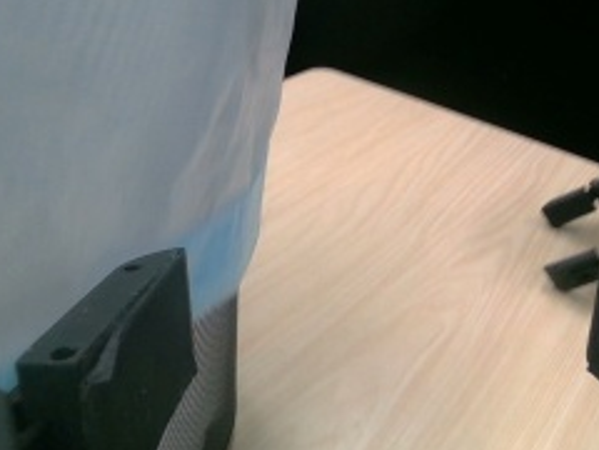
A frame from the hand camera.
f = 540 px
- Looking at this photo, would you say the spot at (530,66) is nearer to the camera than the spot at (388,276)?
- no
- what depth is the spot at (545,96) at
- Roughly 125 cm.
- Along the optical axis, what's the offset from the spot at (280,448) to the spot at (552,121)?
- That's about 97 cm.
